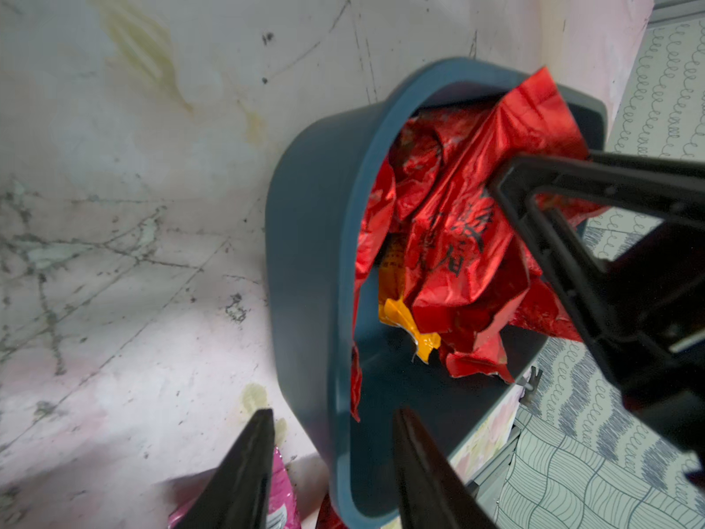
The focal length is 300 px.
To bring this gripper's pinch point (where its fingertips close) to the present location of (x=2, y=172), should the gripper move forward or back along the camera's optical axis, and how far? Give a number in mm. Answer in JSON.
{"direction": "back", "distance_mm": 26}

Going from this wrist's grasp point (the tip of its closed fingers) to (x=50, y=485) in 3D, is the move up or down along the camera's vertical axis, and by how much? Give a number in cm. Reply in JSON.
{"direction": "down", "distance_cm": 2.2}

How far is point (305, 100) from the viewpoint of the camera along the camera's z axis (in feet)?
0.405

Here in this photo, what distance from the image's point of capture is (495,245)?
0.133m

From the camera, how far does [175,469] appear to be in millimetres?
127

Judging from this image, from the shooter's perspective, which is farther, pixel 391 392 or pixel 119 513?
pixel 391 392

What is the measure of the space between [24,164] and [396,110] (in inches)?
3.87

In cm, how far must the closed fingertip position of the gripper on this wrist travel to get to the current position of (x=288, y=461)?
10.6

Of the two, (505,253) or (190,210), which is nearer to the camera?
(190,210)

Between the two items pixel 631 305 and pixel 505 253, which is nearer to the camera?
pixel 631 305

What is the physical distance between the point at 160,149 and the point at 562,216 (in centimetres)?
15.6

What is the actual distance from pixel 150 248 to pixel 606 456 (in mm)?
737

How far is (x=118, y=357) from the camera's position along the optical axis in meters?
0.100

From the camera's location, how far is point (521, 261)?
0.488 feet

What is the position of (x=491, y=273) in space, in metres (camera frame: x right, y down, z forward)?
(0.062, 0.003, 0.139)

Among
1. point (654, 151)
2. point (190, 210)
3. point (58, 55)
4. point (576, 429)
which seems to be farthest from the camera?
point (576, 429)

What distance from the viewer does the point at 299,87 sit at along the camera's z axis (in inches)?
4.72

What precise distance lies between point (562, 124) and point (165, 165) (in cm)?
14.2

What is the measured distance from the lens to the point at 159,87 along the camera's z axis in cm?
8.8

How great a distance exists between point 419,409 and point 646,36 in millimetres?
738

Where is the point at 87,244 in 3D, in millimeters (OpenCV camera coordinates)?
(-82, -6, 86)

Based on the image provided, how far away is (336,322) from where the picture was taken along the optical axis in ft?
0.245

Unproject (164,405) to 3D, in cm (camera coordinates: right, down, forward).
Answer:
(-7.6, 5.3, 11.6)

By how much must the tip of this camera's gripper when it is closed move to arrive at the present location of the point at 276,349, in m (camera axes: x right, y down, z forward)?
(-0.030, -0.011, 0.043)

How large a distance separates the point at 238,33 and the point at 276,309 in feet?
0.320

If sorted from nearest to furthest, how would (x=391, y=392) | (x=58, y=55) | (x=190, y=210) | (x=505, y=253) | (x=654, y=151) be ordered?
(x=58, y=55)
(x=190, y=210)
(x=505, y=253)
(x=391, y=392)
(x=654, y=151)

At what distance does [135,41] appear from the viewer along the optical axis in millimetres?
81
